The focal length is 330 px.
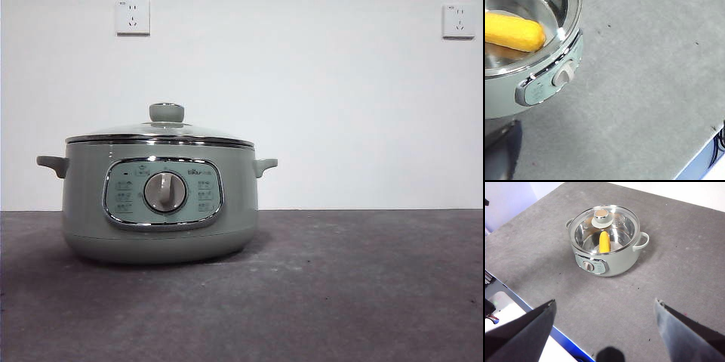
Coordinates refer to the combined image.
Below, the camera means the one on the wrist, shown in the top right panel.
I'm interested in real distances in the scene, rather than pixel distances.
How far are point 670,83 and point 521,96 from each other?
253mm

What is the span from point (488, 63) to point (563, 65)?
120 millimetres

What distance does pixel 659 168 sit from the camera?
47.8 centimetres

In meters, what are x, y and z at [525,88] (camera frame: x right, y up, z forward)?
(-0.093, 0.002, 0.390)

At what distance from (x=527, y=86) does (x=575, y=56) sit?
78mm

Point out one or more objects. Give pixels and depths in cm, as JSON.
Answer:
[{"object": "corn", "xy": [496, 28], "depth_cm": 42.5}]

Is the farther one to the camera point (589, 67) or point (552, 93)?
point (589, 67)

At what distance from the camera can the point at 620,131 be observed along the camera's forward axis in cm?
49.4

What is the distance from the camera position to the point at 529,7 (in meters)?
0.511

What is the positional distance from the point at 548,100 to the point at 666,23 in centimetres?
26.1

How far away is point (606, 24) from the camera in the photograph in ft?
1.877

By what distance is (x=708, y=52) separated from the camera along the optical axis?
0.582 metres

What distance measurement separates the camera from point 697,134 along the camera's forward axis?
0.510m

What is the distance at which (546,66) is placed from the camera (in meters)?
0.386

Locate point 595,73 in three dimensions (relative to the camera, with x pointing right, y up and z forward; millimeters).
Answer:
(-15, 26, 529)

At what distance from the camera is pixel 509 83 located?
373 mm

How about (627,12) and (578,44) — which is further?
(627,12)

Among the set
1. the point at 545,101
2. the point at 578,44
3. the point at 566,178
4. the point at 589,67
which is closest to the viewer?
the point at 578,44
